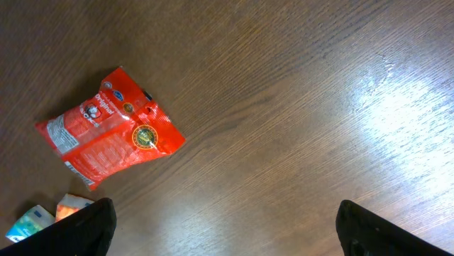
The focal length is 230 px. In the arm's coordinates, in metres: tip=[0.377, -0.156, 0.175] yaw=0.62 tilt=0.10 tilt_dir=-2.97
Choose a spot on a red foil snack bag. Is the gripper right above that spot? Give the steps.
Red foil snack bag: at (115, 132)
Spot straight below the gripper: (239, 97)
Error right in the image ≈ -0.136 m
Error up in the image ≈ -0.034 m
Image right, in the arm's axes = (cos(yaw), sin(yaw)) = (cos(0.62), sin(0.62)) = (0.814, 0.581)
Image up, in the arm's axes = (-sin(yaw), cos(yaw)) = (-0.581, 0.814)
Move = error right × image right + error up × image up = -0.136 × (0.814, 0.581) + (-0.034) × (-0.581, 0.814) = (-0.091, -0.107) m
Target = tip + move = (0.377, -0.156) + (-0.091, -0.107) = (0.286, -0.263) m
Distance to move = √((-0.091)² + (-0.107)²) = 0.140 m
Lined up (within 0.02 m)? 0.140 ≥ 0.02, so no
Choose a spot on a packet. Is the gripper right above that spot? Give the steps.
Packet: at (37, 220)
Spot straight below the gripper: (239, 97)
Error right in the image ≈ -0.304 m
Error up in the image ≈ -0.196 m
Image right, in the arm's axes = (cos(yaw), sin(yaw)) = (cos(0.62), sin(0.62)) = (0.814, 0.581)
Image up, in the arm's axes = (-sin(yaw), cos(yaw)) = (-0.581, 0.814)
Move = error right × image right + error up × image up = -0.304 × (0.814, 0.581) + (-0.196) × (-0.581, 0.814) = (-0.134, -0.336) m
Target = tip + move = (0.377, -0.156) + (-0.134, -0.336) = (0.243, -0.492) m
Distance to move = √((-0.134)² + (-0.336)²) = 0.362 m
Lined up (within 0.02 m)? 0.362 ≥ 0.02, so no
